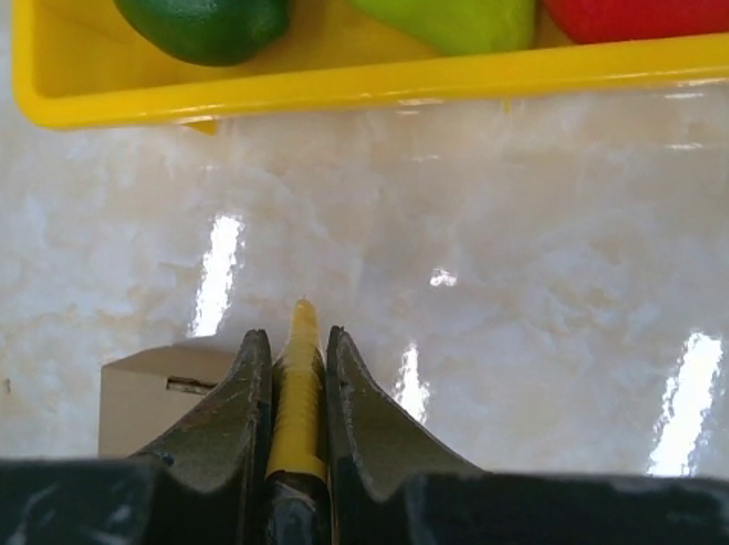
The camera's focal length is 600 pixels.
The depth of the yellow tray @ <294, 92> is 19.5 centimeters.
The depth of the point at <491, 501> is 3.9 centimeters.
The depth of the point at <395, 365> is 25.4 centimeters.
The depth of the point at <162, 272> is 28.0 centimeters.
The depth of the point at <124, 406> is 22.6 centimeters.
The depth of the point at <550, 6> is 20.2 centimeters.
